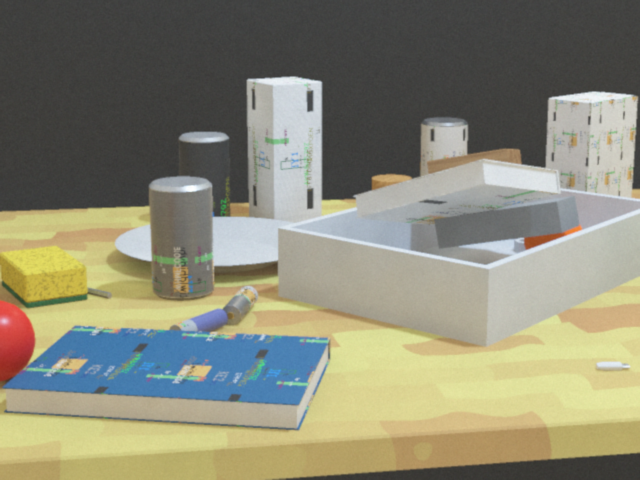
the point at (x=37, y=279) distance from viewpoint (m):
1.2
camera depth of the point at (x=411, y=427) (m):
0.9
camera depth of the battery at (x=203, y=322) (m):
1.1
distance from the can at (x=181, y=238) to the book at (x=458, y=192) (m):
0.3
